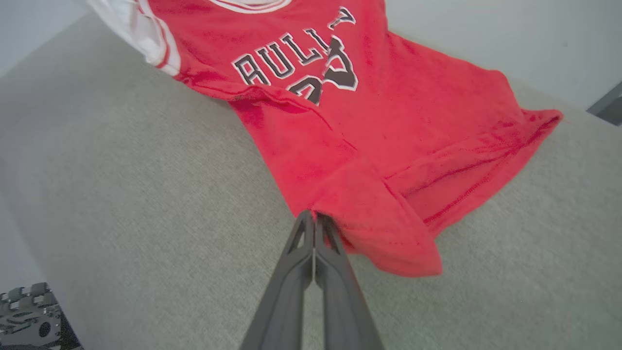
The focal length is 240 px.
Operator: Checking: how far is pixel (x=221, y=111) from my camera right now?
Robot: 10.1 inches
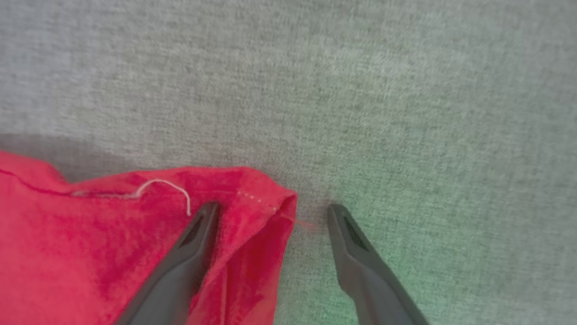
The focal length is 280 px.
Operator: Checking: how far is pixel (x=347, y=93) from my camera right now?
Robot: 3.5 inches
